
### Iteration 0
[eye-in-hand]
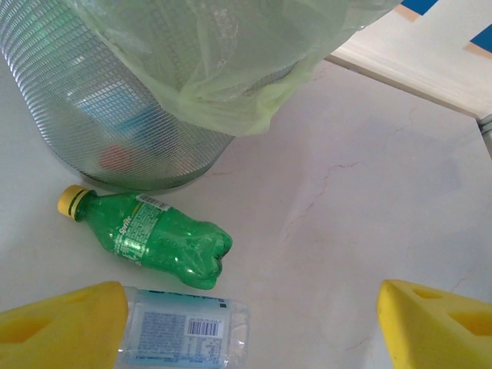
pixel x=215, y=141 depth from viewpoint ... 25.1 centimeters
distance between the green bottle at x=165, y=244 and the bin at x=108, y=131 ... 10.5 centimeters
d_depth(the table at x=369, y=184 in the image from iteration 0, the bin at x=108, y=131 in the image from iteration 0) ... 27.1 centimeters
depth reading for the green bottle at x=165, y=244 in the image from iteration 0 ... 26.0 centimeters

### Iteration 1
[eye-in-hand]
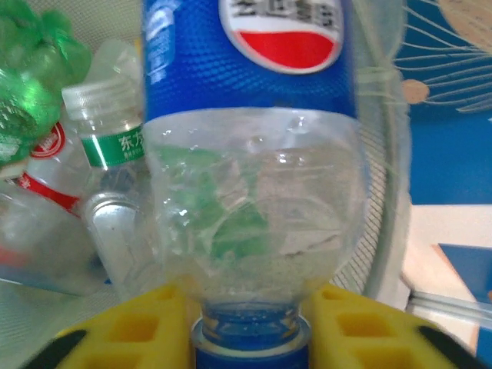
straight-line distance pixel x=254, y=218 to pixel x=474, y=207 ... 51.6 centimeters
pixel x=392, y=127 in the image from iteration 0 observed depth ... 57.7 centimeters
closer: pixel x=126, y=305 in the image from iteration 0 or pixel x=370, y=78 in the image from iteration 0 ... pixel x=126, y=305 in the image from iteration 0
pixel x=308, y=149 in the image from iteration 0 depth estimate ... 46.2 centimeters
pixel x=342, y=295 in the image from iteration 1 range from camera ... 7.9 centimeters
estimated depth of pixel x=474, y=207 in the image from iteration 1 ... 45.6 centimeters
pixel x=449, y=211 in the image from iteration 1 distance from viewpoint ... 49.0 centimeters
